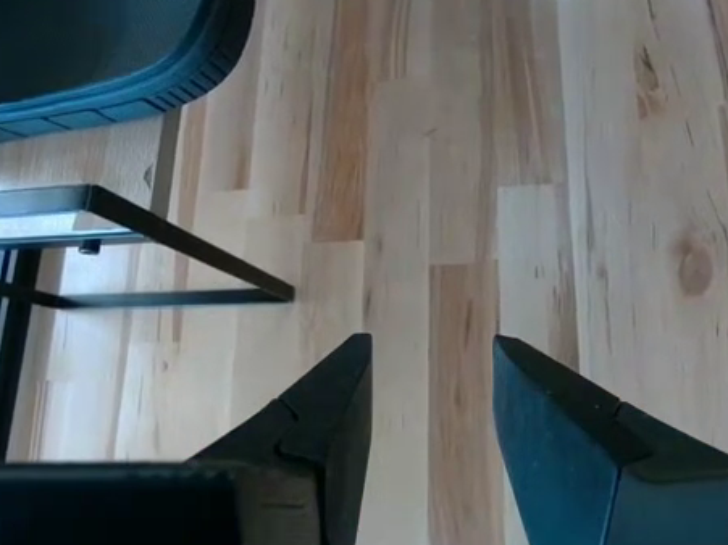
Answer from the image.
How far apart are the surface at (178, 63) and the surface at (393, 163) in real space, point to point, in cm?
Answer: 18.0 centimeters
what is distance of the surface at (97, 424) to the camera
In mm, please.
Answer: 381 millimeters
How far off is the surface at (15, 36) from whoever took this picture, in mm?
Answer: 230 millimeters
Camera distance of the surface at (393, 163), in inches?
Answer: 13.9 inches
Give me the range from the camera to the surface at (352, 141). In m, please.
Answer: 0.367 meters
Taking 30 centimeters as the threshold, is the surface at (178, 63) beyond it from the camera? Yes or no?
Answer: no
